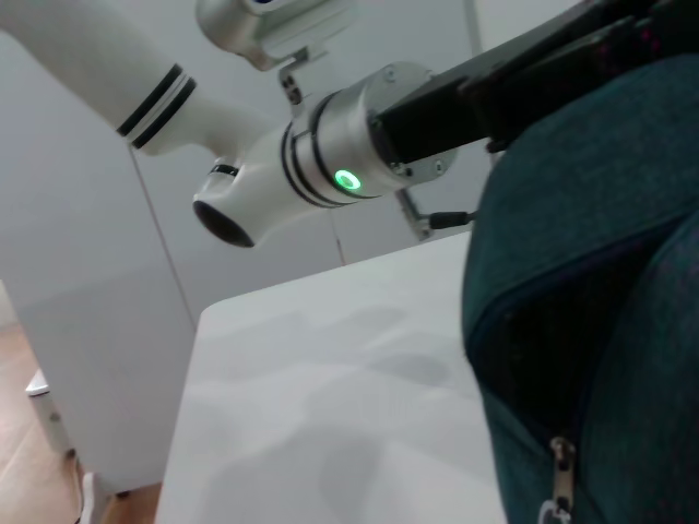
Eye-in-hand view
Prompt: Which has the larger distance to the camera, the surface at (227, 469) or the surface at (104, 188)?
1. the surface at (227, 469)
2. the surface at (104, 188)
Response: 2

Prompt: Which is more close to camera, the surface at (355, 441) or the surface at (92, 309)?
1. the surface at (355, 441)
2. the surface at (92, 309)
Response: 1

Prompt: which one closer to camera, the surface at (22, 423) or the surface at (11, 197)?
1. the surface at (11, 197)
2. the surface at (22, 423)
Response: 1

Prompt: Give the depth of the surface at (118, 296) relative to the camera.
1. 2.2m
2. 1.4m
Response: 2

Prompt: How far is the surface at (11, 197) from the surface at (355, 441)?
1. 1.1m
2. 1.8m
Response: 1

